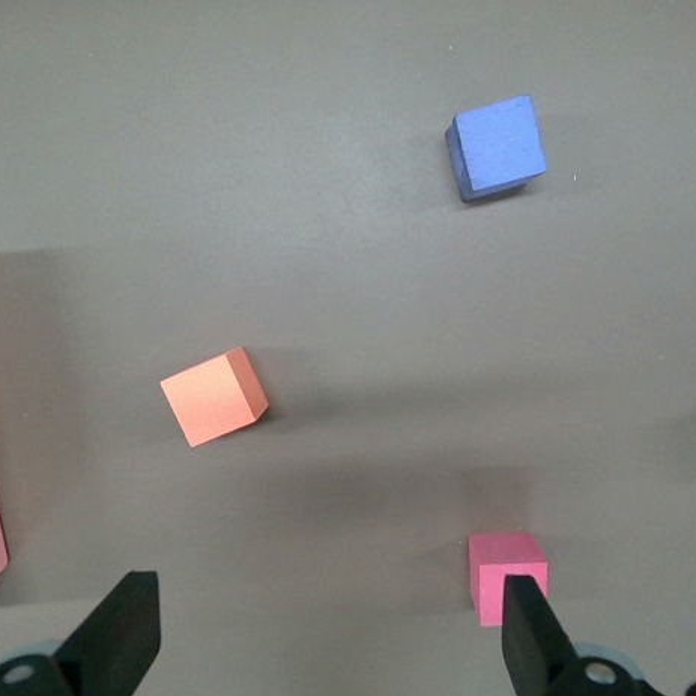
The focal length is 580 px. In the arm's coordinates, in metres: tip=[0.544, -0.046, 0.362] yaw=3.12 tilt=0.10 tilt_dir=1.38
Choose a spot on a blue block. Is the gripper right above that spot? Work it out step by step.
Blue block: at (493, 139)
Spot straight below the gripper: (365, 359)
Error right in the image ≈ 0.102 m
Error up in the image ≈ 0.177 m
Image right, in the arm's axes = (cos(yaw), sin(yaw)) = (cos(3.12), sin(3.12)) = (-1.000, 0.022)
Image up, in the arm's axes = (-sin(yaw), cos(yaw)) = (-0.022, -1.000)
Move = error right × image right + error up × image up = 0.102 × (-1.000, 0.022) + 0.177 × (-0.022, -1.000) = (-0.106, -0.175) m
Goal = tip + move = (0.544, -0.046) + (-0.106, -0.175) = (0.438, -0.221) m
Length of the move = √((-0.106)² + (-0.175)²) = 0.205 m
Lined up (within 0.02 m)? 0.205 ≥ 0.02, so no
